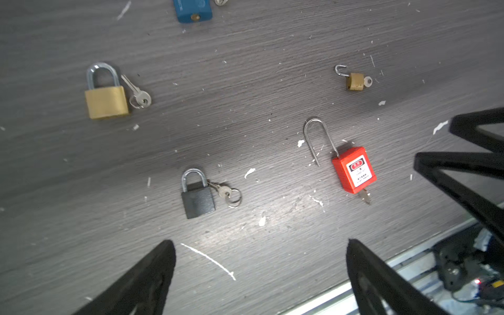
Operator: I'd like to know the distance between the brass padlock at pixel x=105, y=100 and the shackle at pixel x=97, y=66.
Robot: 0.036 metres
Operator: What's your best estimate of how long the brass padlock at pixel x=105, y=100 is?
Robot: 0.055 metres
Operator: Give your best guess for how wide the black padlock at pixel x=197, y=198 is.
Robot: 0.031 metres
